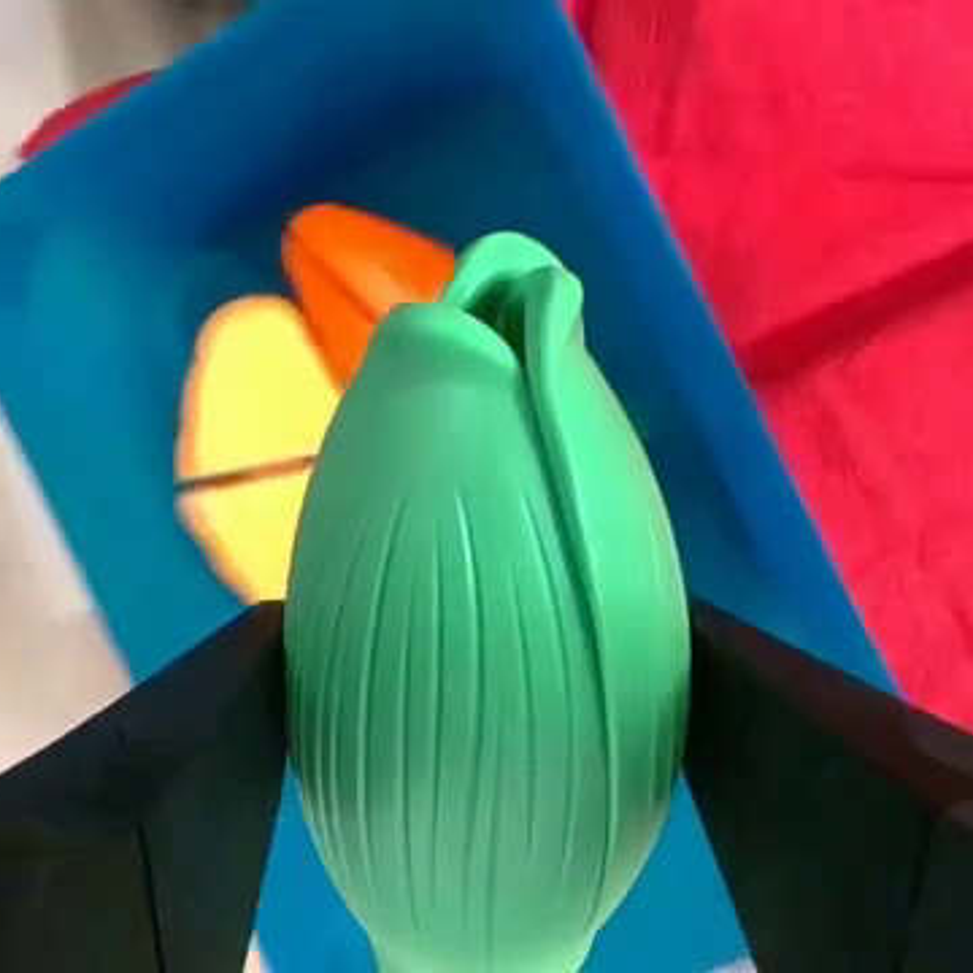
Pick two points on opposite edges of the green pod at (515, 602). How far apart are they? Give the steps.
Real size ~ 3.9 cm
Endpoints: (287, 602), (685, 602)
Apparent size = 685 - 287 = 398 px
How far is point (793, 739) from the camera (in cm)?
7.6
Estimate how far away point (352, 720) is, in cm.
8.4
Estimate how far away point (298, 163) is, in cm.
20.6
